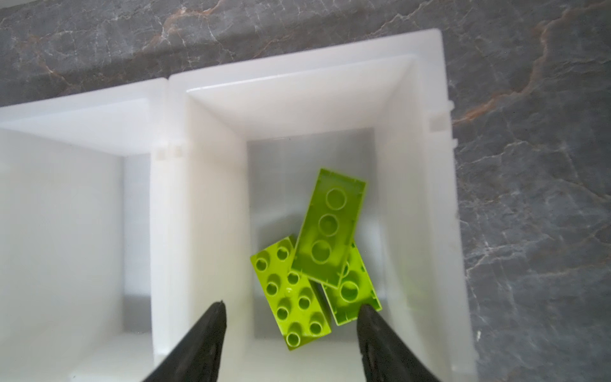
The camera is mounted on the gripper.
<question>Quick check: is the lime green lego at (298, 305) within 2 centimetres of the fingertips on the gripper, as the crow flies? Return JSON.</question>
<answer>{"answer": false}</answer>
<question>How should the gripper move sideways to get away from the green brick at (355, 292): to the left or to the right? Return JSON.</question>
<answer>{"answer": "left"}</answer>
